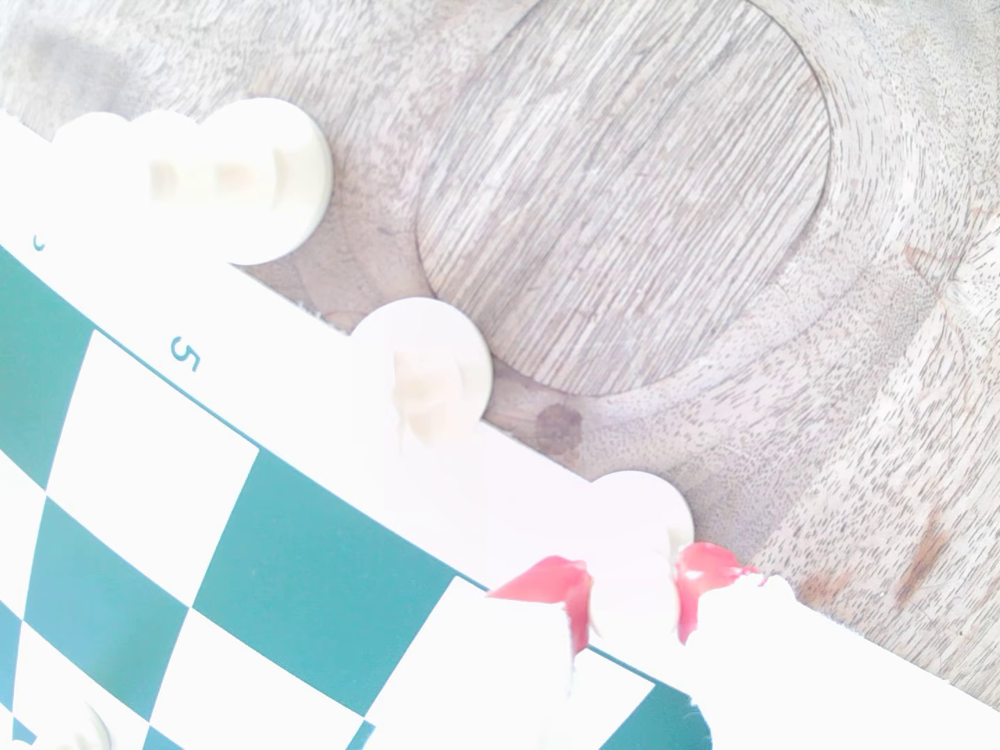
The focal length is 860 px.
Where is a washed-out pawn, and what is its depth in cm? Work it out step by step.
Pixel: (420, 334)
Edge pixels: (399, 300), (467, 436)
Size in pixels = √((467 − 399)² + (436 − 300)²) = 152 px
Physical size ≈ 2.2 cm
Distance = focal length × physical size ÷ size in pixels = 860 × 2.2 ÷ 152 = 12.4 cm
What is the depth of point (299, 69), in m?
0.113
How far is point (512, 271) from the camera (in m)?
0.120
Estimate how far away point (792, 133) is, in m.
0.114
